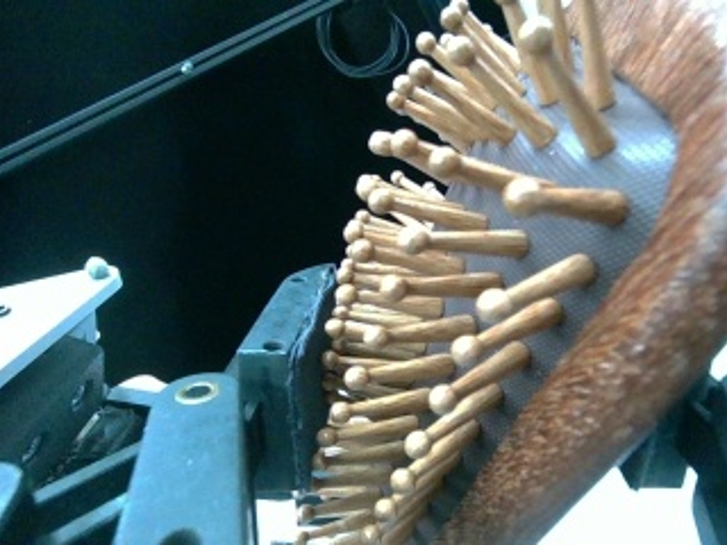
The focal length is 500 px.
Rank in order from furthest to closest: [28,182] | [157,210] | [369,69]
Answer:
[369,69]
[157,210]
[28,182]

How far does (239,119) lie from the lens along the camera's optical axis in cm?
127.1

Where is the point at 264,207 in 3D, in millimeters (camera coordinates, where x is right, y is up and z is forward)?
(-255, 170, 1325)

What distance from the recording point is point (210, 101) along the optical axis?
48.35 inches

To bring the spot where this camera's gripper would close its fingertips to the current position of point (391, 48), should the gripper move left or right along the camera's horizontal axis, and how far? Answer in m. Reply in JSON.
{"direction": "right", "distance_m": 0.066}

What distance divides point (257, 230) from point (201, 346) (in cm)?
32.7

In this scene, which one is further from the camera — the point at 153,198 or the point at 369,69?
the point at 369,69

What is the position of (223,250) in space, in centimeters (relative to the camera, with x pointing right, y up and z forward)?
(-35.0, 5.5, 128.8)

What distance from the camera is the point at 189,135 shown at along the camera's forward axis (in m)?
1.212

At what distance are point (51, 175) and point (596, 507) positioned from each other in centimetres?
119.7

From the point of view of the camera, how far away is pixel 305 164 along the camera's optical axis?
1368 mm

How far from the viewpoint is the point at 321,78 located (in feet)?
4.505

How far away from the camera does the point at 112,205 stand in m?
1.152

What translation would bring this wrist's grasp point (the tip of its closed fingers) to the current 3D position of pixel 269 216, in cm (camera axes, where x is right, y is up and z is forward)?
(-26.5, 15.4, 122.3)

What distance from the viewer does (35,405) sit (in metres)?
0.140

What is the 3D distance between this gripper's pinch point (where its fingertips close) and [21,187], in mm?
1205

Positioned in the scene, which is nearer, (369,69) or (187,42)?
(187,42)

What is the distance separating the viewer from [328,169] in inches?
55.07

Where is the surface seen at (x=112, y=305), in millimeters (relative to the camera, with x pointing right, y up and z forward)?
(-573, -76, 1191)

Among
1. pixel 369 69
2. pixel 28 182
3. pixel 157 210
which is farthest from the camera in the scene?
pixel 369 69

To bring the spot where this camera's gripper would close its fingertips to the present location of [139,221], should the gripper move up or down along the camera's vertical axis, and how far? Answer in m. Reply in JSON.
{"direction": "up", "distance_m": 0.124}

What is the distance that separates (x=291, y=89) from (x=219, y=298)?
1.911ft

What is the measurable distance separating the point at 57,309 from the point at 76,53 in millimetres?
1170

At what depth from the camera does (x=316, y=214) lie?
139.7cm

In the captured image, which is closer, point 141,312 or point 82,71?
point 82,71

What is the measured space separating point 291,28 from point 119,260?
2.315 feet

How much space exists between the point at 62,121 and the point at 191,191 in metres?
0.286
